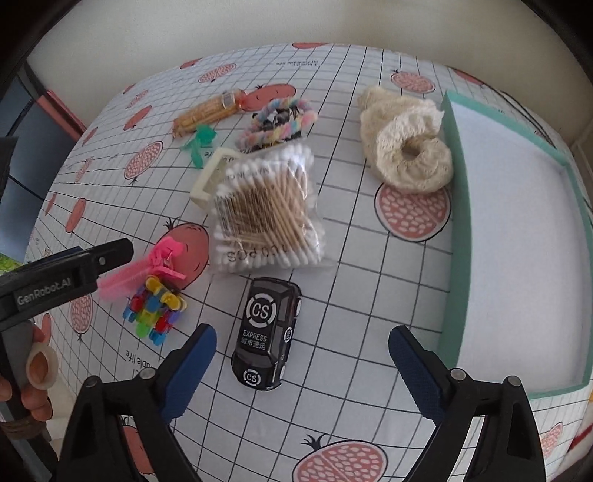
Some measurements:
What's the depth of the black toy car at column 267, row 334 in this frame in centimetres? Roughly is fine.
=> The black toy car at column 267, row 334 sits 15 centimetres from the camera.
What's the depth of the point at column 355, row 314 in this frame in centimetres? Roughly is fine.
=> The point at column 355, row 314 sits 16 centimetres from the camera.
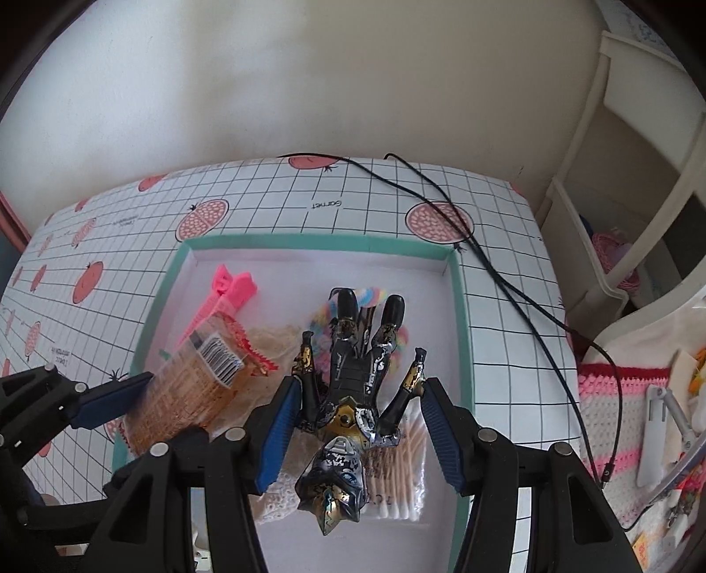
What's the depth of the tray at column 317, row 273 in this frame in centimetres? Roughly is fine.
=> The tray at column 317, row 273 sits 21 centimetres from the camera.
What's the depth of the point at column 272, row 437 in this frame in centimetres? Roughly is fine.
=> The point at column 272, row 437 sits 7 centimetres from the camera.
